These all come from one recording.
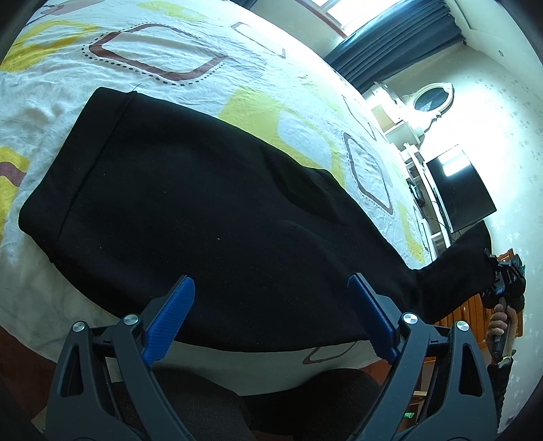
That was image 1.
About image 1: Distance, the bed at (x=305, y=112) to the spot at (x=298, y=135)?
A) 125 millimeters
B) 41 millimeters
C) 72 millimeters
A) 125 millimeters
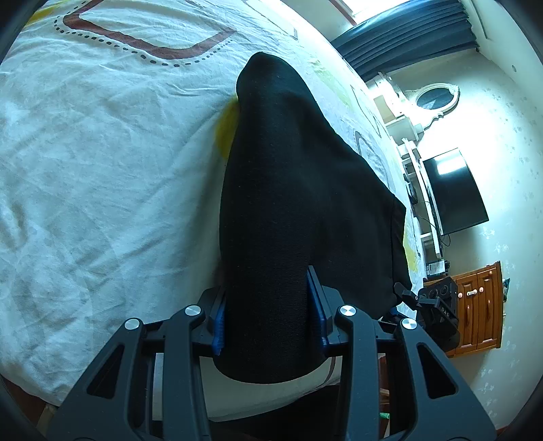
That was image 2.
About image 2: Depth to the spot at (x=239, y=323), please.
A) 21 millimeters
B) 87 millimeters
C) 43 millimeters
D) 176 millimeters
B) 87 millimeters
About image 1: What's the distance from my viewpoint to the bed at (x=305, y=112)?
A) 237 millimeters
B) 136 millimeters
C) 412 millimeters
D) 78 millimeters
C) 412 millimeters
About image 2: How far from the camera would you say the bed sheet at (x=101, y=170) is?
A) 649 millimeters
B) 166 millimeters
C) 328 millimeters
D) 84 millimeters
D) 84 millimeters
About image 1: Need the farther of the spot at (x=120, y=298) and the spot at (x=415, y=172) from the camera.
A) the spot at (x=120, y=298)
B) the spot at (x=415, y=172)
B) the spot at (x=415, y=172)
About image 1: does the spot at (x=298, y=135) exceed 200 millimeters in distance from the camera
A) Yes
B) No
A) Yes
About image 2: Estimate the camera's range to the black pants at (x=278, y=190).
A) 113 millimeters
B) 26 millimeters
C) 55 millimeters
A) 113 millimeters
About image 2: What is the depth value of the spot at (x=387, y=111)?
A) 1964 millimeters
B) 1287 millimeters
A) 1964 millimeters
